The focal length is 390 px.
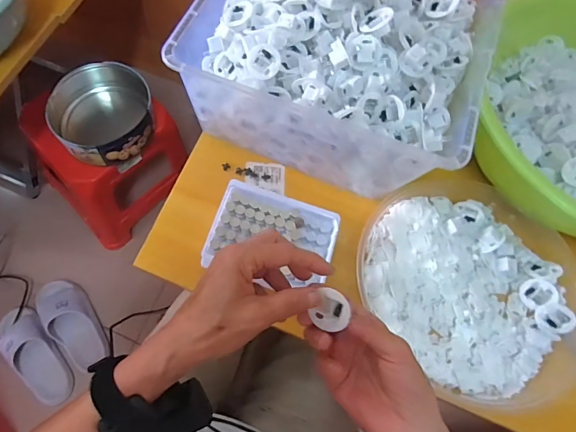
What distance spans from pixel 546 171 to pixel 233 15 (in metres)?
0.39

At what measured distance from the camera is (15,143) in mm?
1041

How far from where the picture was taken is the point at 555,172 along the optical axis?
485mm

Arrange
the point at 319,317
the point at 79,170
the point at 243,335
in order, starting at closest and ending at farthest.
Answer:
the point at 243,335, the point at 319,317, the point at 79,170

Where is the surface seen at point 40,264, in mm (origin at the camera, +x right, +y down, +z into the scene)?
(-621, 120, 900)

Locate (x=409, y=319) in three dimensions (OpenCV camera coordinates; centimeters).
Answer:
(12.3, 10.7, 44.6)

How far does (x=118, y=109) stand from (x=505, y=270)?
2.363ft

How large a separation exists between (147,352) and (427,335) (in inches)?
11.95

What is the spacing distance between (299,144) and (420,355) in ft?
0.82

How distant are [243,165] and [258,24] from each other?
16.5 centimetres

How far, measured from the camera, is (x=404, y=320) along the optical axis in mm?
443

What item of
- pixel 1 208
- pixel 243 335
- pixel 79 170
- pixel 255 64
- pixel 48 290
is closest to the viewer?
pixel 243 335

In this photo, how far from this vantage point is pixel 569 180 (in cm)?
48.0

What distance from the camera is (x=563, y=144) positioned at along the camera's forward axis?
48.7 cm

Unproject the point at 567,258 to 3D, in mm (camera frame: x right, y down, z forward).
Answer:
(290, 43, 474)

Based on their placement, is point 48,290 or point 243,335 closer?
point 243,335

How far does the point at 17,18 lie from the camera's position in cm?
50.7

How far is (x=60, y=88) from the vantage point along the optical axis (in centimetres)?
67.5

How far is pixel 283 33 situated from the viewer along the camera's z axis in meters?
0.39

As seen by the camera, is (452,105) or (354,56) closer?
(354,56)

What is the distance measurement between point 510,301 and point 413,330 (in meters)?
0.12

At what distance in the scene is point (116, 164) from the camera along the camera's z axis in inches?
28.27

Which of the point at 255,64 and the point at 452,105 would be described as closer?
the point at 255,64
